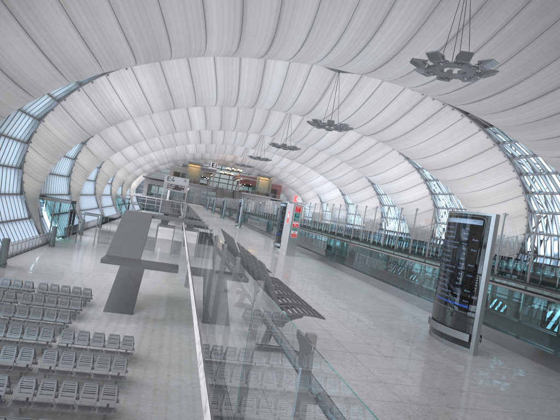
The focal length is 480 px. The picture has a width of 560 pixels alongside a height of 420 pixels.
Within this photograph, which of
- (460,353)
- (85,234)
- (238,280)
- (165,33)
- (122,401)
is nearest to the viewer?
(238,280)

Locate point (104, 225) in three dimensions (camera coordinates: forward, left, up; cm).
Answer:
(4913, 1781, -152)

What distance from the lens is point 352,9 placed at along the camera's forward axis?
25906mm

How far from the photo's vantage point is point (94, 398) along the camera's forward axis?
1375 centimetres

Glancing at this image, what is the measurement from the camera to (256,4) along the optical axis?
83.1 ft

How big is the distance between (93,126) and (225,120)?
21.3 meters

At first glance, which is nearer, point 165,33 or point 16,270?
point 165,33

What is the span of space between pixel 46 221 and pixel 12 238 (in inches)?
412

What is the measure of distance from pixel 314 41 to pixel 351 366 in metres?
26.6

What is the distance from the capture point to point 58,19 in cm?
2343

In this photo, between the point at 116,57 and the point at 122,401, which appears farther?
the point at 116,57

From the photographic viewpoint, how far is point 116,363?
16081mm

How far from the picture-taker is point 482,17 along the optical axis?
1017 inches

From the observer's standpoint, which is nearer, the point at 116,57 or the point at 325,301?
the point at 325,301

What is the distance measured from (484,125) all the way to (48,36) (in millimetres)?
36815

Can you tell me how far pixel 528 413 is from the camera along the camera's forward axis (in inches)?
174

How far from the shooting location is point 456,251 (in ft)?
22.4

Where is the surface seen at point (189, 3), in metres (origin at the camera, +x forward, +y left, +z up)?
(24.66, 4.60, 10.52)

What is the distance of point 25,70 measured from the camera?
25.2m

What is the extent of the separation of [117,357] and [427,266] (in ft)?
35.6

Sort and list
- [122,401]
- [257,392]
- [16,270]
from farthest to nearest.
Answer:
[16,270] > [122,401] > [257,392]

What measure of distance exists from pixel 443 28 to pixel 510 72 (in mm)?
5633

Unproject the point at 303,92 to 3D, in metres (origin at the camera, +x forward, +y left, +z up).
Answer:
(44.94, -2.15, 10.87)
